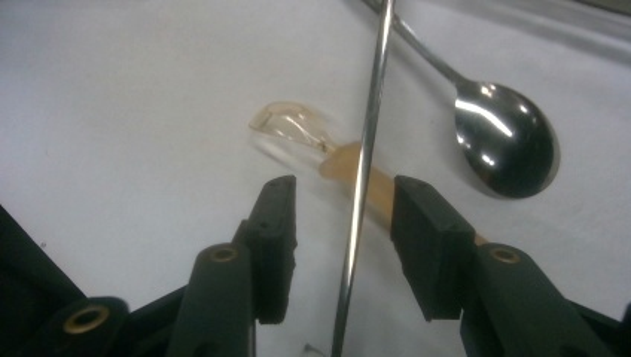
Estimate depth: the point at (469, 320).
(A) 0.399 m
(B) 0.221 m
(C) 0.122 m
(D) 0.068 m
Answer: (D) 0.068 m
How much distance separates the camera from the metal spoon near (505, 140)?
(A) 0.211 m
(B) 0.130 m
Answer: (B) 0.130 m
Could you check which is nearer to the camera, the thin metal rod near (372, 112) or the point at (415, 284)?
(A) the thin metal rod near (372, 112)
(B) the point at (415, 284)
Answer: (B) the point at (415, 284)
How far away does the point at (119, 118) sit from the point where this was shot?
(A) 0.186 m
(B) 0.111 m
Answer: (A) 0.186 m
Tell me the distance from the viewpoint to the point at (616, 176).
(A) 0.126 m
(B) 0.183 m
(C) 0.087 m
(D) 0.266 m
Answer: (A) 0.126 m
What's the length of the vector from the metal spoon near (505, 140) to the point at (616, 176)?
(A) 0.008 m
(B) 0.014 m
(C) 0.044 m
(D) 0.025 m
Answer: (C) 0.044 m
